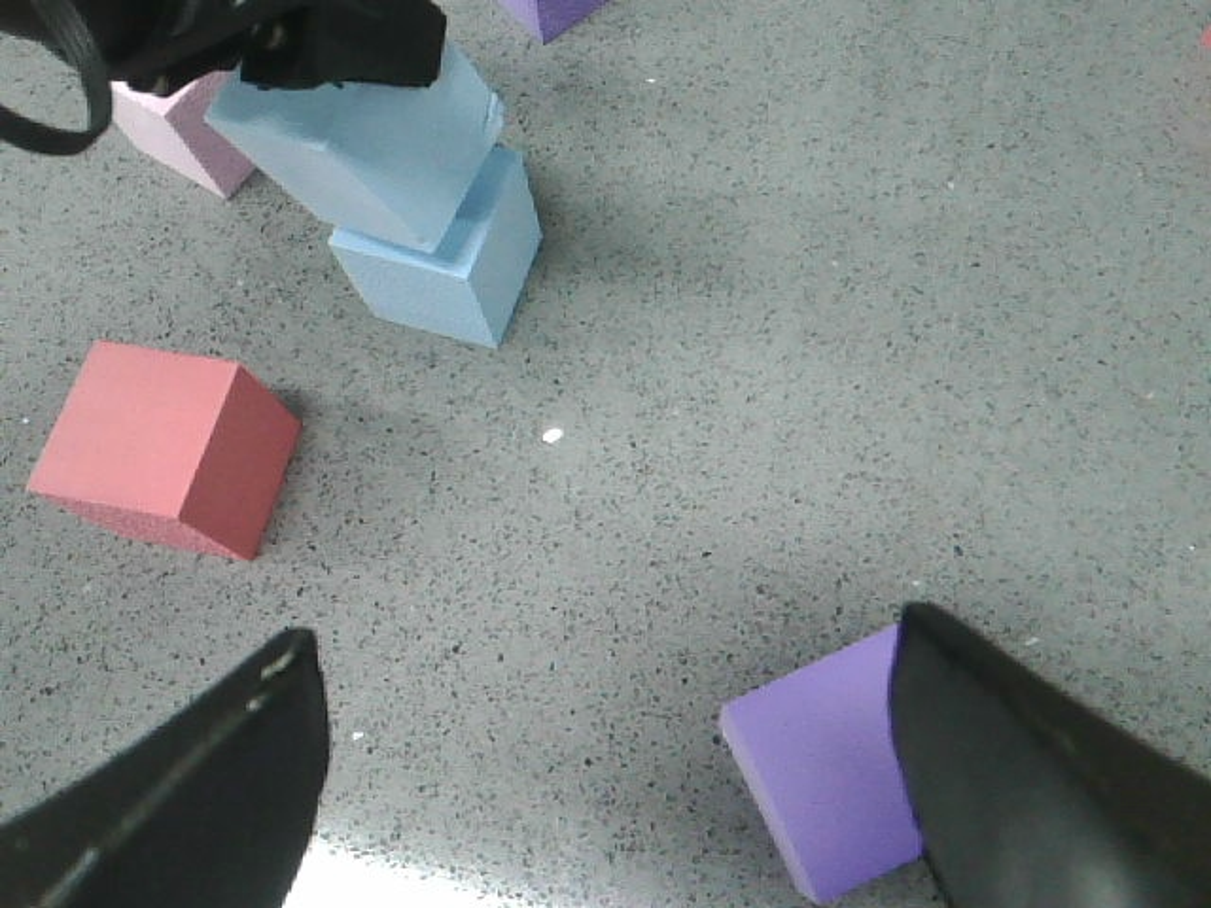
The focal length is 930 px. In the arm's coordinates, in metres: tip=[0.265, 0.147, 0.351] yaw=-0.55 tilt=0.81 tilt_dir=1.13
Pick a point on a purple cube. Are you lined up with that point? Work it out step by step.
Purple cube: at (808, 736)
Where the gripper would land if lowered straight down: (698, 808)
Offset right in the picture ≈ 0.036 m
Offset up in the picture ≈ 0.016 m
Picture right, in the arm's axes = (cos(yaw), sin(yaw)) = (cos(-0.55), sin(-0.55)) = (0.853, -0.523)
Picture up, in the arm's axes = (-sin(yaw), cos(yaw)) = (0.523, 0.853)
Move = offset right × picture right + offset up × picture up = 0.036 × (0.853, -0.523) + 0.016 × (0.523, 0.853) = (0.039, -0.005) m
Goal = tip + move = (0.265, 0.147) + (0.039, -0.005) = (0.304, 0.142) m
Distance to move = √(0.039² + (-0.005)²) = 0.039 m
Lined up (within 0.02 m)? 0.039 ≥ 0.02, so no
